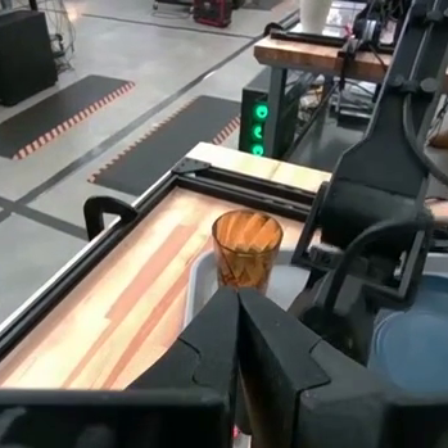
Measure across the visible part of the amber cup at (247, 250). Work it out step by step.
Physical span ≈ 7.9 cm
Endpoints: (214, 244), (276, 255)
Span in the image = √((276 - 214)² + (255 - 244)²) = 63 px
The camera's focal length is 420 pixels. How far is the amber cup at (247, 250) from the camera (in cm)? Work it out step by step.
Depth = focal length · physical span / span in the image = 420 · 7.9 / 63 = 52.7 cm
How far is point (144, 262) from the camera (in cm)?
66.1
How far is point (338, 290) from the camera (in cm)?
25.7
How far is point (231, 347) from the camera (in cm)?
7.2
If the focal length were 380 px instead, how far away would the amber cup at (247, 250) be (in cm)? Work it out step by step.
Depth = focal length · physical span / span in the image = 380 · 7.9 / 63 = 47.7 cm
